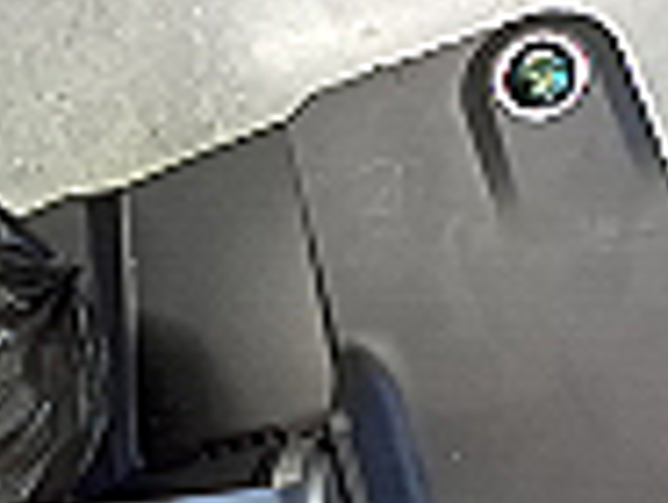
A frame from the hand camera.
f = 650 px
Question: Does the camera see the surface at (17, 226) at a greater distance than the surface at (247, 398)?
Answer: No.

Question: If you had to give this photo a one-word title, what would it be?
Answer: Panel

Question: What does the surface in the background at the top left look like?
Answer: It is a pale, speckled grey surface that looks a bit like concrete.

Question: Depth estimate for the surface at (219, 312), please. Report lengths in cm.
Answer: 50.8

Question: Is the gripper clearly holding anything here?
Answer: Nothing that can be clearly seen

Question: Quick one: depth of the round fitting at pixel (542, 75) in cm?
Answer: 40.2

